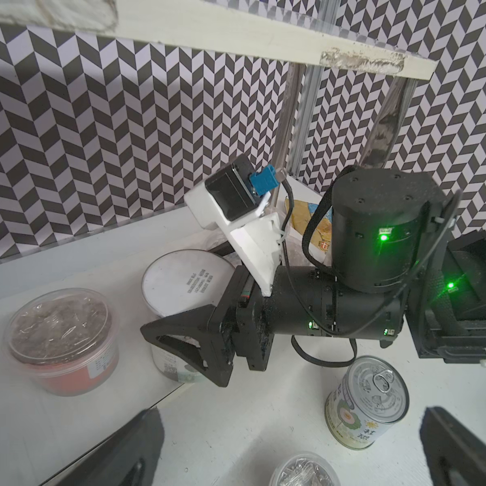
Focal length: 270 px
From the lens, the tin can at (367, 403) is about 29.4 centimeters away.
